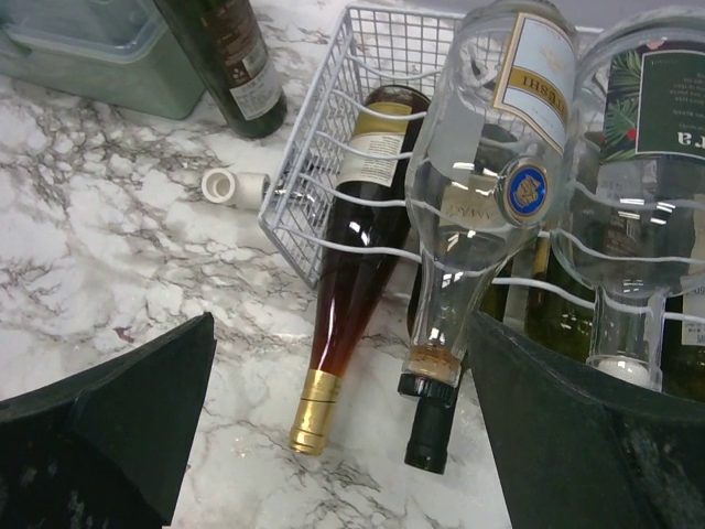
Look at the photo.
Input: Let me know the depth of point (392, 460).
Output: 35.7 centimetres or so.
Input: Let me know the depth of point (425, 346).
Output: 22.4 centimetres or so.
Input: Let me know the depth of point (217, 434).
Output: 38.2 centimetres or so.
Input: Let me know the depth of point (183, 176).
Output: 48.9 centimetres or so.
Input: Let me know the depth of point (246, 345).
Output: 40.8 centimetres or so.
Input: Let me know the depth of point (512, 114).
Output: 23.3 centimetres or so.
